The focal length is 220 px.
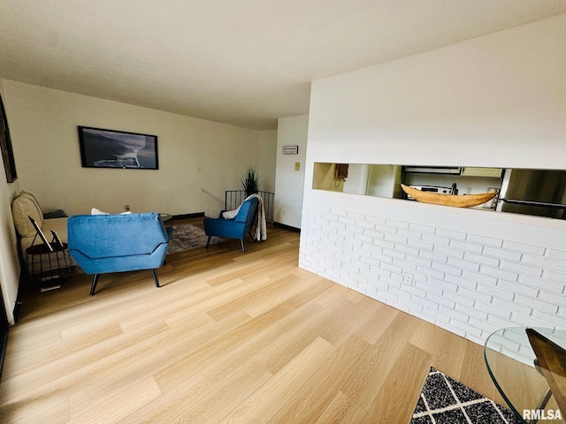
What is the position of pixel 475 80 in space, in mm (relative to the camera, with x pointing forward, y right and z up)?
(1726, 1496, 1021)

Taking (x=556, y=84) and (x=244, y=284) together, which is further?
(x=244, y=284)

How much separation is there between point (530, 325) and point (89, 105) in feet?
20.6

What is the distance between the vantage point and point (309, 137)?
9.32ft

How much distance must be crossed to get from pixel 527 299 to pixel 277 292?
2.06 meters

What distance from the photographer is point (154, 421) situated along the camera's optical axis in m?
1.17

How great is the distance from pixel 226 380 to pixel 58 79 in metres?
4.28

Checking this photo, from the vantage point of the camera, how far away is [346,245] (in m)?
2.63

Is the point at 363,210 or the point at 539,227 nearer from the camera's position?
the point at 539,227

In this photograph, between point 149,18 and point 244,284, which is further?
point 244,284

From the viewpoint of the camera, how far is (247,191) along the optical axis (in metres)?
5.57

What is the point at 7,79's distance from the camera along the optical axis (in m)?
3.15

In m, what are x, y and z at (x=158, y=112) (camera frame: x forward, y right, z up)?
(4.72, -2.64, 2.12)

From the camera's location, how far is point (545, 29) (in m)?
1.47

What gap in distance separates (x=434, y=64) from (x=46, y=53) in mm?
3753

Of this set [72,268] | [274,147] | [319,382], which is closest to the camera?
[319,382]

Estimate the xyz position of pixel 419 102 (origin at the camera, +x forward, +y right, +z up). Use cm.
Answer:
(199, 123, 99)

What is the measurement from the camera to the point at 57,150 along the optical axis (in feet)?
12.1

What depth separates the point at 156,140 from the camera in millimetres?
4742

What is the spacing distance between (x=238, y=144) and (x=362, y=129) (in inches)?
175

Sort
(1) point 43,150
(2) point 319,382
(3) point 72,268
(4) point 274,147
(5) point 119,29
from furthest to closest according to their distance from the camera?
1. (4) point 274,147
2. (1) point 43,150
3. (3) point 72,268
4. (5) point 119,29
5. (2) point 319,382

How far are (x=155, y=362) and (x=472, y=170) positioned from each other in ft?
10.4

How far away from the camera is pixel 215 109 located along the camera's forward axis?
171 inches
